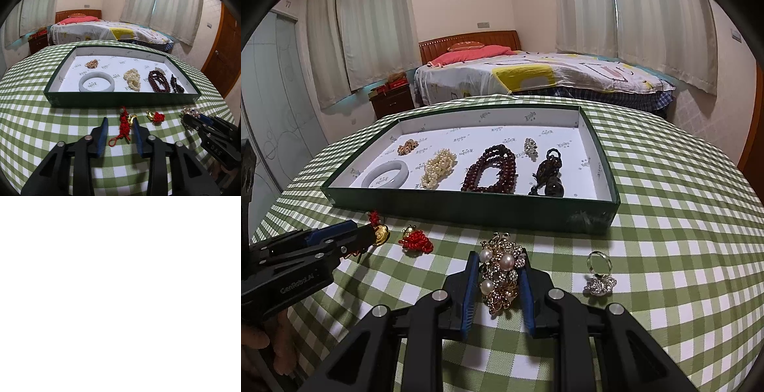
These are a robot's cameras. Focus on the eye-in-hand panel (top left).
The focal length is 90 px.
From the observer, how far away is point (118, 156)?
9.8 centimetres

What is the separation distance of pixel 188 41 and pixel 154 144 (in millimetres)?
1737

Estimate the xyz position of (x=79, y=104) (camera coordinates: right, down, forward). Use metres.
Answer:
(-0.061, 0.011, 0.129)

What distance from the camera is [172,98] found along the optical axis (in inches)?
5.92

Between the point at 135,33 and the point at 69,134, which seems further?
the point at 135,33

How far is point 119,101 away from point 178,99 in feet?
0.381

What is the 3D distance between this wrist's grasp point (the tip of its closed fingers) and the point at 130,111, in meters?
0.026

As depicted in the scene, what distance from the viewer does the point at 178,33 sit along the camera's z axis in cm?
106.5

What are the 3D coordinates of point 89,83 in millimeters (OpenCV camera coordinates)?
(-62, -28, 175)

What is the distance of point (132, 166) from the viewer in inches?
3.55

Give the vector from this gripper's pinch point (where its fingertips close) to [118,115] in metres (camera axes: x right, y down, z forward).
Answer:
(-0.003, -0.007, 0.009)

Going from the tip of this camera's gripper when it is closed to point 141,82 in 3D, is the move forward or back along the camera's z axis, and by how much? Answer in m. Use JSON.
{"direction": "forward", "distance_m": 0.074}

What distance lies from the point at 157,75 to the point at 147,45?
75.5cm

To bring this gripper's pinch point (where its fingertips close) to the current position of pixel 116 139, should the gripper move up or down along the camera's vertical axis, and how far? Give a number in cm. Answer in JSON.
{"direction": "down", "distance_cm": 2.0}

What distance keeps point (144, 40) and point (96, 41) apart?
0.510 m

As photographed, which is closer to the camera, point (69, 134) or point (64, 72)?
point (69, 134)

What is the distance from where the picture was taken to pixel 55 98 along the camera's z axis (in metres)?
0.110

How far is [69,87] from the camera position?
16.0 centimetres

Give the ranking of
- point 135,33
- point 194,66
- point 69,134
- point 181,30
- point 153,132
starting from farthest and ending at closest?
point 194,66 → point 181,30 → point 135,33 → point 153,132 → point 69,134

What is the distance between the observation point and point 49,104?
129mm

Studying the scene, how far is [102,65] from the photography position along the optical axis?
23.0 cm

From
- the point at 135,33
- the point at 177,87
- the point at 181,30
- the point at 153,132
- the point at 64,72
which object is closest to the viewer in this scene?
the point at 153,132

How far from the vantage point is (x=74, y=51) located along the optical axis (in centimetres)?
22.8

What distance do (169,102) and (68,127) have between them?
0.587ft

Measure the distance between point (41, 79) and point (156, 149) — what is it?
0.859 feet

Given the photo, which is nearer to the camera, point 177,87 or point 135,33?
point 177,87

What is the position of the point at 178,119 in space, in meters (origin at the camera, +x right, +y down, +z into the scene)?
(0.112, 0.043, 0.150)
